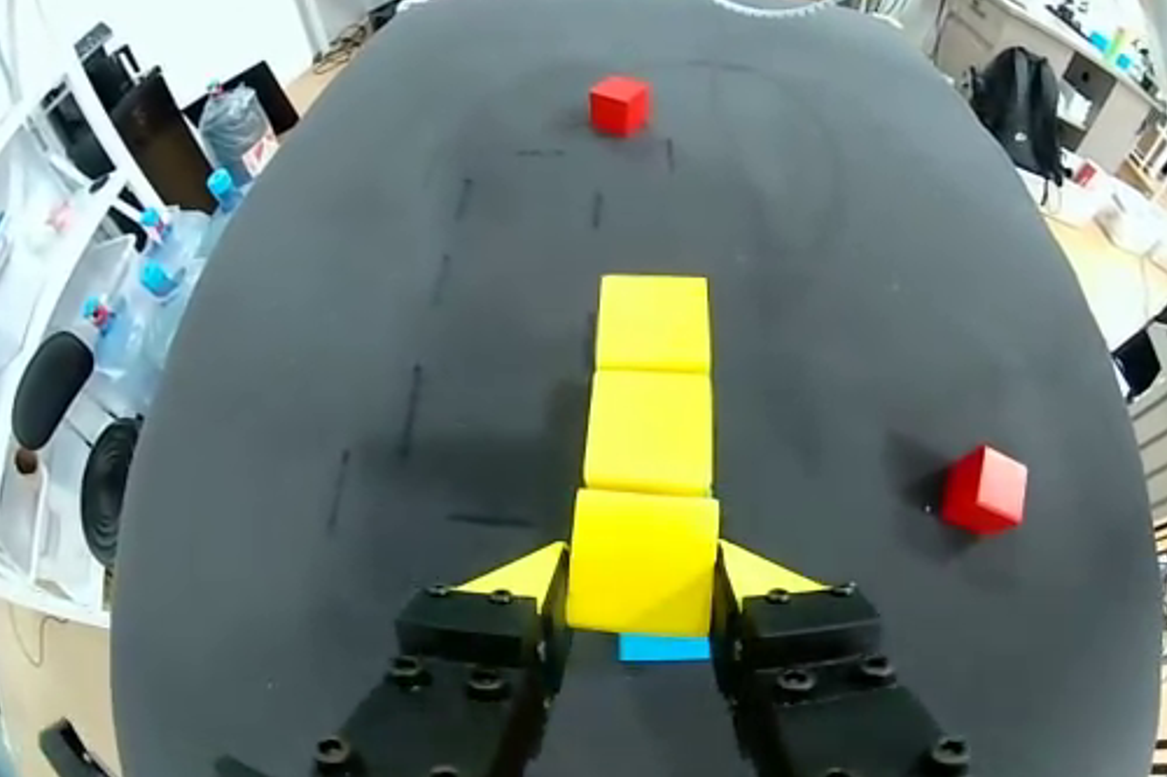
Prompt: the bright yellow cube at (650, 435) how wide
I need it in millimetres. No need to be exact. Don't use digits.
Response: Thirty-one millimetres

